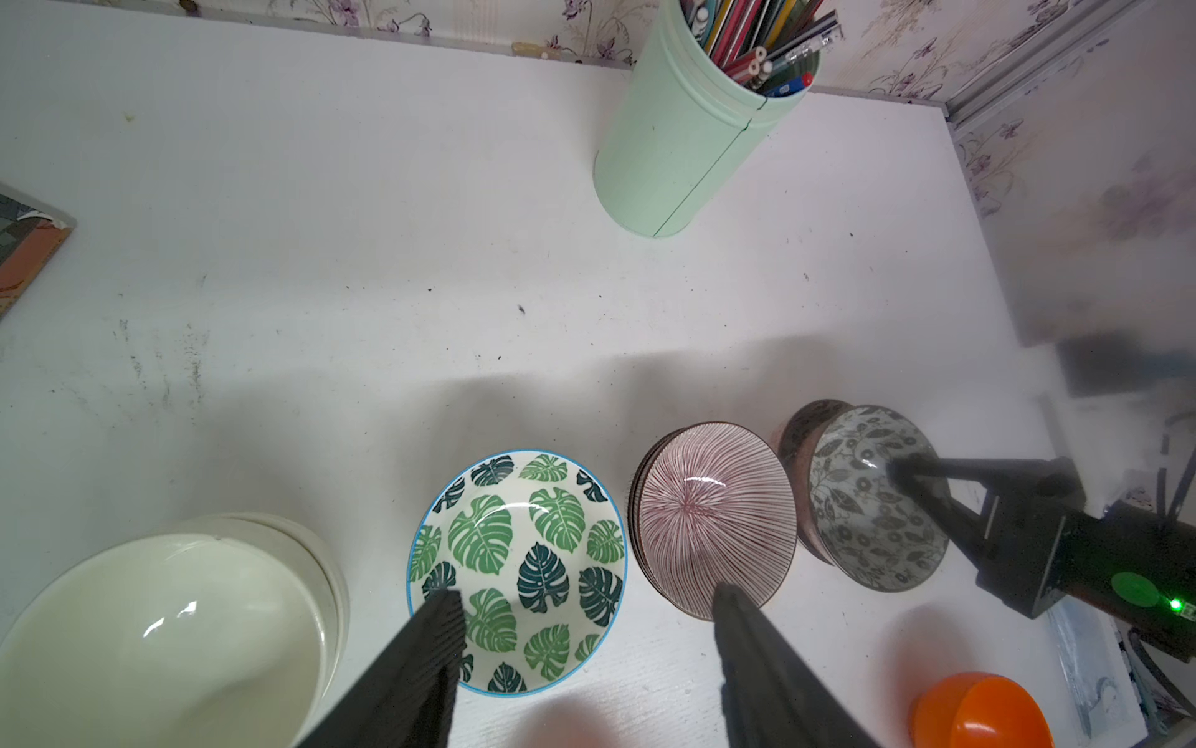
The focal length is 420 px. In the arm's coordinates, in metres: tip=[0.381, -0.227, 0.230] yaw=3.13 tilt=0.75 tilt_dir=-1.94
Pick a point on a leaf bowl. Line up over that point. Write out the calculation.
Leaf bowl: pixel (521, 541)
Spot straight below the gripper: (497, 517)
Error right in the picture ~ 0.016 m
Error up in the picture ~ -0.015 m
Picture right, in the arm's axes = (cos(yaw), sin(yaw)) = (cos(3.13), sin(3.13)) = (-1.000, 0.012)
Picture up, in the arm's axes = (-sin(yaw), cos(yaw)) = (-0.012, -1.000)
Move = error right * picture right + error up * picture up = 0.016 * (-1.000, 0.012) + (-0.015) * (-0.012, -1.000) = (-0.016, 0.015) m
New position = tip + move = (0.381, -0.227) + (-0.016, 0.015) = (0.365, -0.212) m
Length of the move = sqrt((-0.016)**2 + 0.015**2) = 0.022 m
Lined up before the move (within 0.02 m)? 0.022 >= 0.02, so no
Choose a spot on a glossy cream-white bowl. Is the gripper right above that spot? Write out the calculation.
Glossy cream-white bowl: pixel (176, 645)
Spot straight below the gripper: (497, 517)
Error right in the picture ~ -0.152 m
Error up in the picture ~ -0.050 m
Picture right, in the arm's axes = (cos(yaw), sin(yaw)) = (cos(3.13), sin(3.13)) = (-1.000, 0.012)
Picture up, in the arm's axes = (-sin(yaw), cos(yaw)) = (-0.012, -1.000)
Move = error right * picture right + error up * picture up = -0.152 * (-1.000, 0.012) + (-0.050) * (-0.012, -1.000) = (0.153, 0.048) m
New position = tip + move = (0.381, -0.227) + (0.153, 0.048) = (0.534, -0.179) m
Length of the move = sqrt(0.153**2 + 0.048**2) = 0.160 m
Lined up (within 0.02 m)? 0.160 >= 0.02, so no
